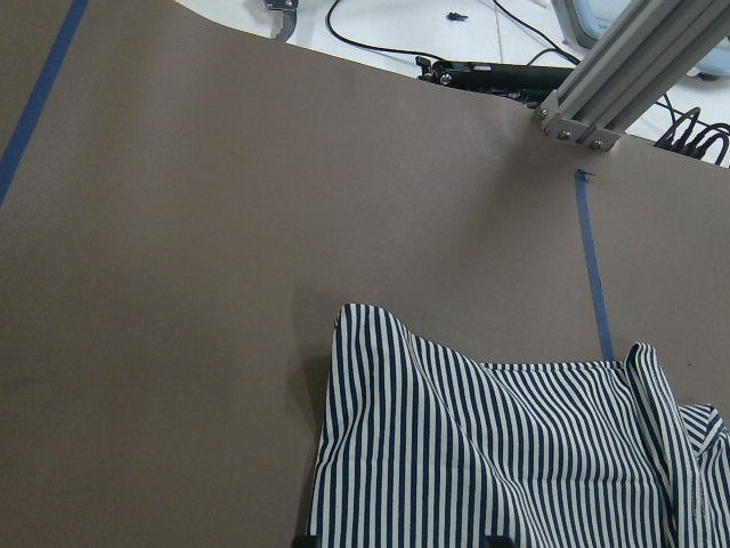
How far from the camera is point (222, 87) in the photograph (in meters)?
0.378

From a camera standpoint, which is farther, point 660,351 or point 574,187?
point 574,187

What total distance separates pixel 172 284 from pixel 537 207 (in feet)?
0.911

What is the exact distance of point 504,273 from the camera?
380 mm

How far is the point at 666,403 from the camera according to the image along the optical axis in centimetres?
35.9

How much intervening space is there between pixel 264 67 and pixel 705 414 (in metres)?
0.406

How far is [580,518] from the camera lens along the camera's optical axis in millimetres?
317

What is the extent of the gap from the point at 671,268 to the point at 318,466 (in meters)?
0.329

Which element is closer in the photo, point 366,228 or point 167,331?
point 167,331

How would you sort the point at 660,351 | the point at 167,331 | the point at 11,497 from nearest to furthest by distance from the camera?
1. the point at 11,497
2. the point at 167,331
3. the point at 660,351

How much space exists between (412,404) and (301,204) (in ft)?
0.490

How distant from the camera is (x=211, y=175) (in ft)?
1.131

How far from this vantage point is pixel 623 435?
13.71 inches

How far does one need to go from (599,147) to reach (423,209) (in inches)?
7.68

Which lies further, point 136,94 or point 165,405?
point 136,94

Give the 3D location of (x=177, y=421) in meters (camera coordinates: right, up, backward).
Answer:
(-0.098, -0.075, -0.275)

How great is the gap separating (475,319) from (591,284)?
10.7 centimetres

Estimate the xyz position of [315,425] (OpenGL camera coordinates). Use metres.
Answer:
(-0.028, -0.083, -0.296)

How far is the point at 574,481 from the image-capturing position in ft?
1.069

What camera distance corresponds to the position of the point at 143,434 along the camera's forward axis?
0.268 meters

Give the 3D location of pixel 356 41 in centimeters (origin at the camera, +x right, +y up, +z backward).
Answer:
(-1.0, 26.7, -60.2)

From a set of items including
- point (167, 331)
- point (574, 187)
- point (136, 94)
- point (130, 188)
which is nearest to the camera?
point (167, 331)

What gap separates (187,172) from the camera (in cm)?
34.0
